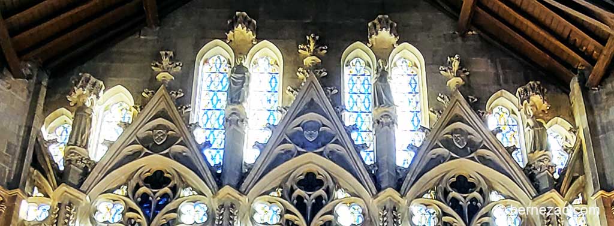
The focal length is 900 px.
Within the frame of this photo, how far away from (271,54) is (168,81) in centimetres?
232

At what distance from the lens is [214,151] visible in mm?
17578

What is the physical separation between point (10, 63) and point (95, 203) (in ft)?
9.92

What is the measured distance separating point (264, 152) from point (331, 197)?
4.98 ft

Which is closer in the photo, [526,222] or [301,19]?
[526,222]

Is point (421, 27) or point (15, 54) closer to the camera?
point (15, 54)

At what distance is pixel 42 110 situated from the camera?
57.8 ft

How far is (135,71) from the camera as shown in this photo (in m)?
18.8

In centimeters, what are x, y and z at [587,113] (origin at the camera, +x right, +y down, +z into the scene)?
(527, 1, 1688)

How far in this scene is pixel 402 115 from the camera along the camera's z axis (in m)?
18.4

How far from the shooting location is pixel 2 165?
50.9ft

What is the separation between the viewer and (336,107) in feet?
59.0

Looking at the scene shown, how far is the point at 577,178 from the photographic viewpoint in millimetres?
16688

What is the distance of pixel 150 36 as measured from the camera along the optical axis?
1950 cm

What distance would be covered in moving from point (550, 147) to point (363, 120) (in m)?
3.69

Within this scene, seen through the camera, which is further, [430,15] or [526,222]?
[430,15]

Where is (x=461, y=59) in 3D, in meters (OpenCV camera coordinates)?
(3.31, -1.14, 19.22)

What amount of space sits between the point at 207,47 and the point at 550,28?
7.12m

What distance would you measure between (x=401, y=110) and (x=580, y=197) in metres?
3.97

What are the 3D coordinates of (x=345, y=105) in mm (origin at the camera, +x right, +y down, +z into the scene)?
(774, -146, 18281)

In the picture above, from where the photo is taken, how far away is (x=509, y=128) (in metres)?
18.4
